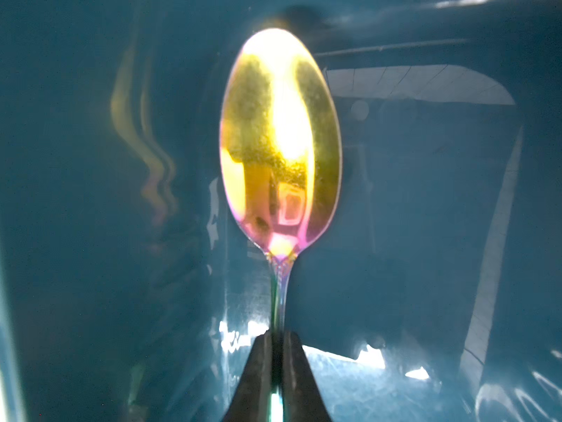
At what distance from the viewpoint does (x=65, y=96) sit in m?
0.050

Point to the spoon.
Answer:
(279, 146)

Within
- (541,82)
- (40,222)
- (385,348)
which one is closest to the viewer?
(40,222)

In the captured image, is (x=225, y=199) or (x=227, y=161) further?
(x=225, y=199)

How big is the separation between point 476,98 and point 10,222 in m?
0.124

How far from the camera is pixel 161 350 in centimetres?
8.1

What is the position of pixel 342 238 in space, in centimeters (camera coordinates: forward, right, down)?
(8.9, 2.3, 1.0)

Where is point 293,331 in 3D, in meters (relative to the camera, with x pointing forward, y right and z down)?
(0.097, 0.005, 0.046)

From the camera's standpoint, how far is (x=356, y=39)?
0.077 m

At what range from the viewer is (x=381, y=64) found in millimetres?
77

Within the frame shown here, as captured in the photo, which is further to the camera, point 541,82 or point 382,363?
point 382,363

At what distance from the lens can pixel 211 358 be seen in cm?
10.7

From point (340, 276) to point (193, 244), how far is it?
58 mm

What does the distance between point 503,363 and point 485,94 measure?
0.280 ft

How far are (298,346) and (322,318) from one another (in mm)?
19

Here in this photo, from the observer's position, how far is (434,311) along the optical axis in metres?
0.087

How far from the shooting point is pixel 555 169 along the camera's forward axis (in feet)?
0.239

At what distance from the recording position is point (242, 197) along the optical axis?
0.243 feet
